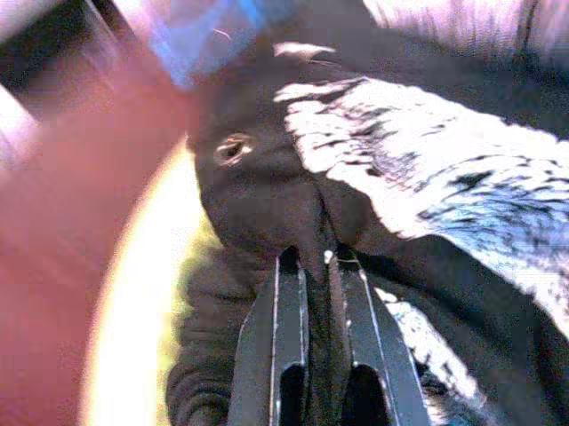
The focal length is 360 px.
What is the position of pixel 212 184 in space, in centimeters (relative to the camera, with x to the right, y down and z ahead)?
(-2.8, -1.0, 13.3)

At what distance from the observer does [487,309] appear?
8.9 cm

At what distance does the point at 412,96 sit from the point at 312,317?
7.9 centimetres

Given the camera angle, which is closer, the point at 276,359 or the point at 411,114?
the point at 276,359

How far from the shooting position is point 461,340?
8.6 cm

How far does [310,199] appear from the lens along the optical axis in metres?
0.104

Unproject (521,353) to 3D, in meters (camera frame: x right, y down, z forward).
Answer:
(0.055, 0.033, 0.085)

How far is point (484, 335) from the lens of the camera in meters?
0.087

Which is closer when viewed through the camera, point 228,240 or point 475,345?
point 475,345

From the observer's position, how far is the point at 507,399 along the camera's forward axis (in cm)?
8.0

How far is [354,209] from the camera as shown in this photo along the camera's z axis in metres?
0.102

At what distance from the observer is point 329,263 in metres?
0.094

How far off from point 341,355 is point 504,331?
0.144ft

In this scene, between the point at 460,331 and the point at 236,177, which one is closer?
the point at 460,331

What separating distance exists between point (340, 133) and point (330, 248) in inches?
1.62

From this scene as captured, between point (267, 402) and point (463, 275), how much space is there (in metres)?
0.060

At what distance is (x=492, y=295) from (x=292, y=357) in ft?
0.187

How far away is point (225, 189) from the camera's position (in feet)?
0.415

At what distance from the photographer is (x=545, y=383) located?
3.40 inches

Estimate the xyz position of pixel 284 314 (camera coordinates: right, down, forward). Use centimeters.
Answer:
(-0.1, 2.1, 7.5)
